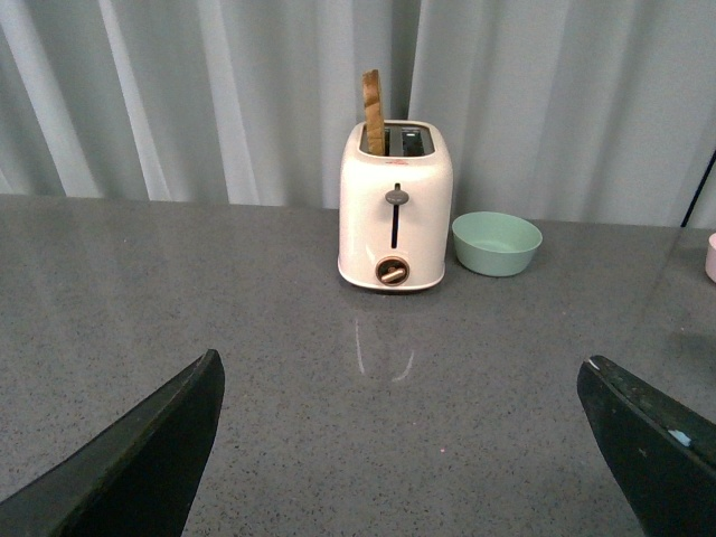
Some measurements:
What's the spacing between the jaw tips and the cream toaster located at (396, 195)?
37.4 centimetres
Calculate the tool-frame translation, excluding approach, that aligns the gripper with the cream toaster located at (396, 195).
3.2 centimetres to the right, 8.9 centimetres down
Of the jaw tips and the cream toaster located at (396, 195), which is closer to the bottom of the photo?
the jaw tips
